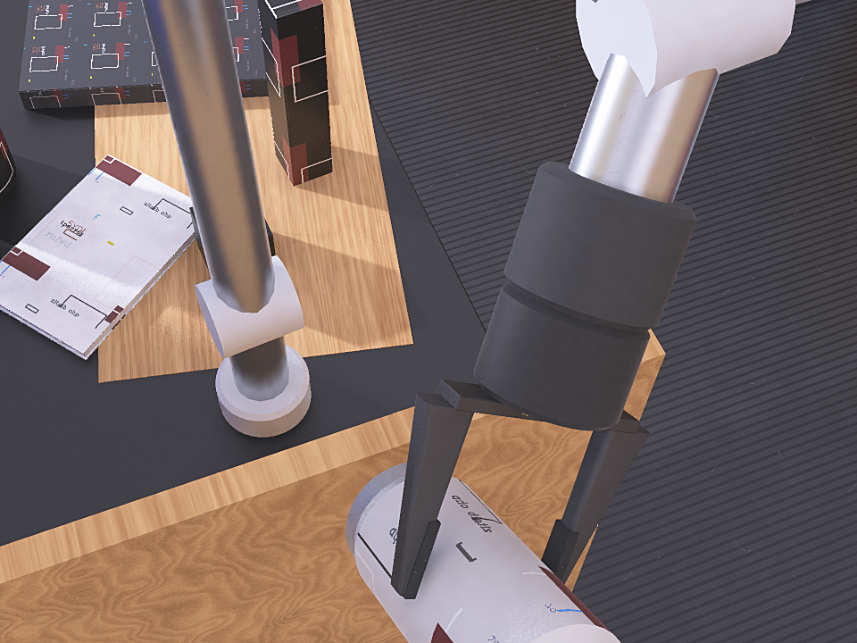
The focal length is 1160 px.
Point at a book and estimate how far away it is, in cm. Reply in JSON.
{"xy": [95, 255], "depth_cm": 99.9}
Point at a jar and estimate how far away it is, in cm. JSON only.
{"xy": [465, 574], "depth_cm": 47.0}
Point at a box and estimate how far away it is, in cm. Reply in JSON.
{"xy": [297, 86], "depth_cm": 96.0}
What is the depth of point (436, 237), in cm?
103.5
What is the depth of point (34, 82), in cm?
108.8
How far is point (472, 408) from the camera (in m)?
0.455
